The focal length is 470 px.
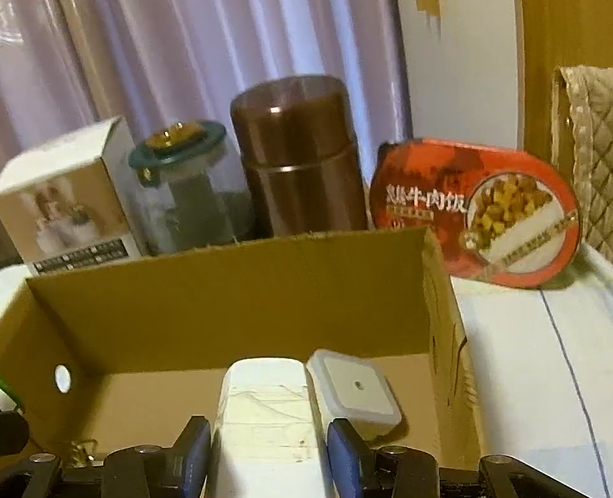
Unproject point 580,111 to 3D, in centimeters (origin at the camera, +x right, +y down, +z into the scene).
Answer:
(27.6, -14.6, 41.2)

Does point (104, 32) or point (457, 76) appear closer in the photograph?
point (457, 76)

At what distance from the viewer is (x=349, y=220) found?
1.492 feet

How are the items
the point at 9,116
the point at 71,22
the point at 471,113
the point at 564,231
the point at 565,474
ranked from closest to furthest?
the point at 565,474
the point at 564,231
the point at 471,113
the point at 71,22
the point at 9,116

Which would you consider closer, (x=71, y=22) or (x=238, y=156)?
(x=238, y=156)

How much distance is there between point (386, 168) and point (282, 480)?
1.251ft

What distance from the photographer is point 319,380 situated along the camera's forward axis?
312 millimetres

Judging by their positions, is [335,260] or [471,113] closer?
[335,260]

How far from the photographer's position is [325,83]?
0.41m

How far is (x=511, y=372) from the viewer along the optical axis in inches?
13.89

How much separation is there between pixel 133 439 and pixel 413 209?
330 mm

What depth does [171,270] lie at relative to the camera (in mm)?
342

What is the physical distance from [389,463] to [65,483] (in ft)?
0.22

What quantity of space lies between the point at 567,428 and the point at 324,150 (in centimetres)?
30.0

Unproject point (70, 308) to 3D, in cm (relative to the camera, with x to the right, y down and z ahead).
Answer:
(-20.1, 4.7, 37.0)

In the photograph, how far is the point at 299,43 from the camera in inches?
46.41

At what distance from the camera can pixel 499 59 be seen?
51.2 centimetres

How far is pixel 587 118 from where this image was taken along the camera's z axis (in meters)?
0.41

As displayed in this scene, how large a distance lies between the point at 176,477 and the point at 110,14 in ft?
4.43

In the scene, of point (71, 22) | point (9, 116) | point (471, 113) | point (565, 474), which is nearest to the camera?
point (565, 474)

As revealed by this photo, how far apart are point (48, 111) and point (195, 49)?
50.7 cm

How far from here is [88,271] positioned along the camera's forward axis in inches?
13.57

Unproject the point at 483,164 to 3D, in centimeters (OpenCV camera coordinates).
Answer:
(15.8, -7.9, 40.3)
